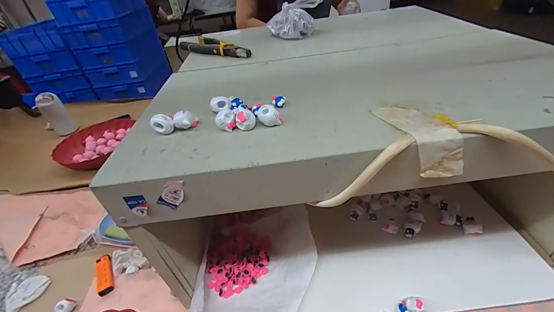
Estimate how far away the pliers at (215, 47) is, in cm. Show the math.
Edges: (180, 42), (251, 54)
Physical size across the line of sight ≈ 15.7 cm
Size in the image = √((251 − 180)² + (54 − 42)²) = 72 px
Focal length ≈ 250 px
Distance = focal length × physical size / size in the image = 250 × 15.7 / 72 = 54.5 cm
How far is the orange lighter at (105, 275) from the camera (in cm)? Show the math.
Edges: (102, 255), (106, 294)
Physical size across the line of sight ≈ 7.0 cm
Size in the image = √((106 − 102)² + (294 − 255)²) = 39 px
Distance = focal length × physical size / size in the image = 250 × 7.0 / 39 = 44.9 cm
